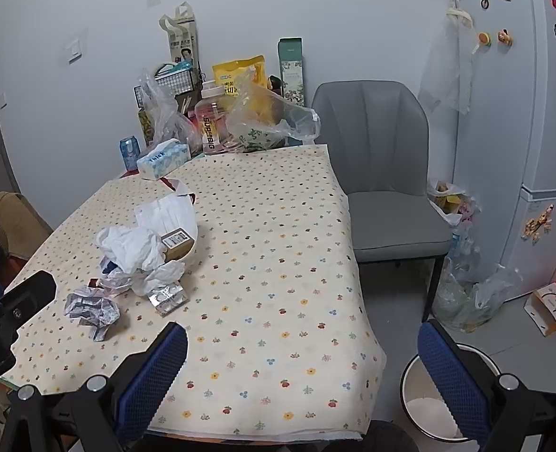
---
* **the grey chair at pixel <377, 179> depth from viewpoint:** 115 cm
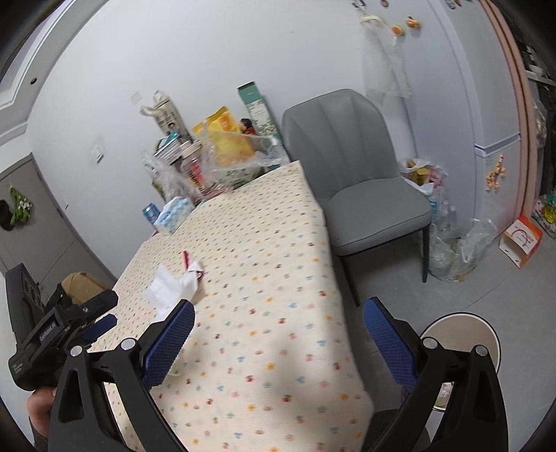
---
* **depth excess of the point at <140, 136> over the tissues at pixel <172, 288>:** 66 cm
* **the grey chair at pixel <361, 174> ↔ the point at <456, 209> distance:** 56 cm
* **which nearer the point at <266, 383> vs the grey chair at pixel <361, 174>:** the point at <266, 383>
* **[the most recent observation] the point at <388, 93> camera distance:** 80 cm
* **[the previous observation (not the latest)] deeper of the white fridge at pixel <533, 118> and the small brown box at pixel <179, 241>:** the white fridge
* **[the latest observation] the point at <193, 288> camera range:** 32 cm
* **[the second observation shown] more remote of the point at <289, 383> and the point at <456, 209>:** the point at <456, 209>
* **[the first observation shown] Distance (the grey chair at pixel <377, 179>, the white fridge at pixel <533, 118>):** 69 cm
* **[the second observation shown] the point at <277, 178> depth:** 58 cm
